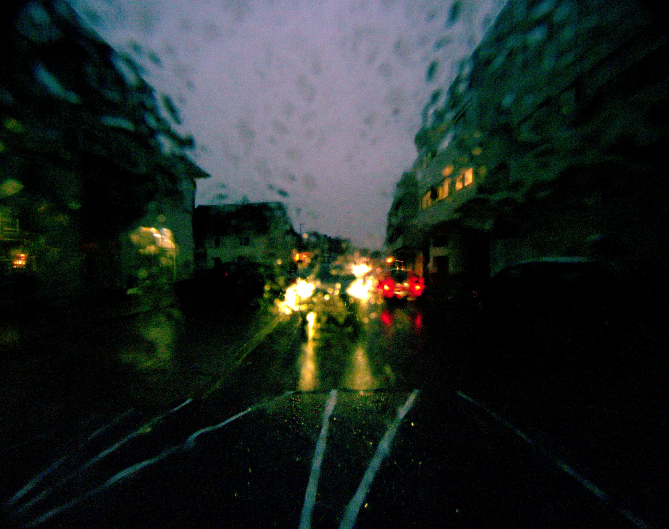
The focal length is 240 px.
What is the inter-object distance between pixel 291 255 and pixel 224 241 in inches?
465

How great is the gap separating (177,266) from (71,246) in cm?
579

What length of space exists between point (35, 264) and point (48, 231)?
1008mm

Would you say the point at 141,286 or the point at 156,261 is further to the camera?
the point at 156,261

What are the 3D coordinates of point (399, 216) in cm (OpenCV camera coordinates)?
(766, -558, 2879)

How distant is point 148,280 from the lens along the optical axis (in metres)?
12.9

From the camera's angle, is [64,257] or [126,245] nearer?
[64,257]

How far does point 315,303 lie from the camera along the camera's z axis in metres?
6.24

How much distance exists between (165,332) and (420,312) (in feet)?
25.6

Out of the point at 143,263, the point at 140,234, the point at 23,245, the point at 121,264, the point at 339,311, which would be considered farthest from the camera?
the point at 143,263

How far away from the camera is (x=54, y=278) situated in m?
7.34

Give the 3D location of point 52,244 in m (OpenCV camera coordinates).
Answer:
(-8.43, -0.59, 7.29)

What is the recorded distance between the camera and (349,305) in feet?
21.3

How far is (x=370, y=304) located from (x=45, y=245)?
10.6 m

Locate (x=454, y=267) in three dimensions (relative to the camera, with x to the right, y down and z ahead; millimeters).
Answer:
(7381, 230, 14922)

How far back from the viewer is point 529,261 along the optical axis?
369 inches

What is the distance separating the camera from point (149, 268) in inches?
496

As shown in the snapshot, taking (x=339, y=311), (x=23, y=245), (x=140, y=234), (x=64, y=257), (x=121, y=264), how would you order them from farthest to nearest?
(x=140, y=234), (x=121, y=264), (x=64, y=257), (x=23, y=245), (x=339, y=311)

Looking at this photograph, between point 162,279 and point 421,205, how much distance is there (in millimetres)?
17551

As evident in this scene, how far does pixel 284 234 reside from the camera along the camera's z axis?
34791 mm

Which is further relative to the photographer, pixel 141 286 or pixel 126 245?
pixel 141 286

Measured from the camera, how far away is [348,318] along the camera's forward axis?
258 inches

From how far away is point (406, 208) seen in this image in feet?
80.2
